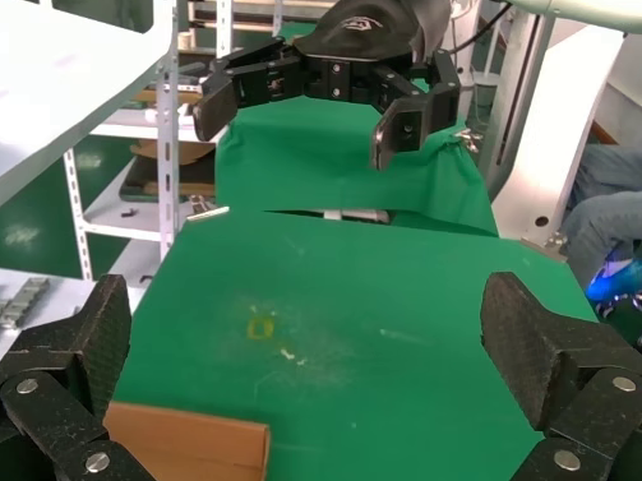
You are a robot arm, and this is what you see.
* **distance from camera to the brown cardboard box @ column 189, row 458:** 20.3 inches
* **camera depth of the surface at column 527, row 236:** 80.5 inches
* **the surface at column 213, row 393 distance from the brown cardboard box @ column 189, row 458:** 3.2 inches
